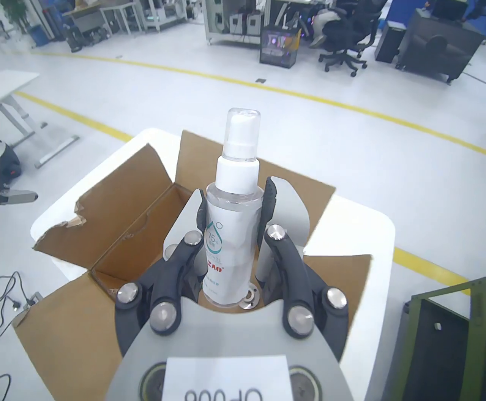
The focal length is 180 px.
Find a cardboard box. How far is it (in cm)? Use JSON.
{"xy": [120, 227], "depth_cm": 33.0}
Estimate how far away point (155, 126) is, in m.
1.824
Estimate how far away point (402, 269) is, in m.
0.967
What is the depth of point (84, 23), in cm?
337.6
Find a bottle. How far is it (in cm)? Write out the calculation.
Pixel: (235, 196)
Edge pixels: (207, 206), (260, 209)
Apparent size = sqrt((260 - 207)^2 + (209 - 206)^2) = 53 px
Physical size ≈ 3.4 cm
Distance from the camera = focal length * physical size / apparent size = 180 * 3.4 / 53 = 11.5 cm
